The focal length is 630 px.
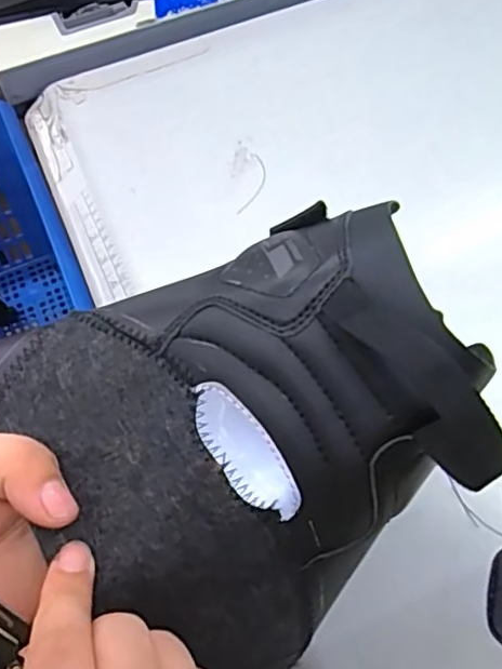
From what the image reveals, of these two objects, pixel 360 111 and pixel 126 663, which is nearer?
pixel 126 663

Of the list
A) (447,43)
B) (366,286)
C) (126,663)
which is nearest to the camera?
(126,663)

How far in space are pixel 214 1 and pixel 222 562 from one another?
1.837ft

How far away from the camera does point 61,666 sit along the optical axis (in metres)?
0.18

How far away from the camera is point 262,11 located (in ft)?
1.98

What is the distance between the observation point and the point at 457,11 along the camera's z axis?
601 mm

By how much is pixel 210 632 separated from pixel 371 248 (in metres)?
0.15

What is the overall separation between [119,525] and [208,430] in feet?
0.15

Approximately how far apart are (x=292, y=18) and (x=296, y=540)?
1.744 ft

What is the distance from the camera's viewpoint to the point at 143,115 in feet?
1.74

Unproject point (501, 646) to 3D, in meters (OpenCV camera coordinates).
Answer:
(0.111, 0.139, 0.302)

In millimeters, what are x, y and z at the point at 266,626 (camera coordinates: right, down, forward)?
(5, 103, 234)

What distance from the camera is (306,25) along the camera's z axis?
59.4 centimetres

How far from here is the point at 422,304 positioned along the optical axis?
216 mm

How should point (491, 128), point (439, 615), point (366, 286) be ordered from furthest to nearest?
point (491, 128) > point (439, 615) > point (366, 286)

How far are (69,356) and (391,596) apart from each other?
19.2 centimetres

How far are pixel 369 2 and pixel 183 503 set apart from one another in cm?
55.9

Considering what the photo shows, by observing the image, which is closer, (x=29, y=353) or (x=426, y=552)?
(x=29, y=353)

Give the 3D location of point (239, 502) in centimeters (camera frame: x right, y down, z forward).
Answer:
(-0.4, 5.8, 22.5)

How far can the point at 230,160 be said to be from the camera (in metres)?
0.49

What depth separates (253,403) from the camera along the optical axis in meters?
0.22

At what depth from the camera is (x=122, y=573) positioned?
0.740 feet

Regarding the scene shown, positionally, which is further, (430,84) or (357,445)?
(430,84)
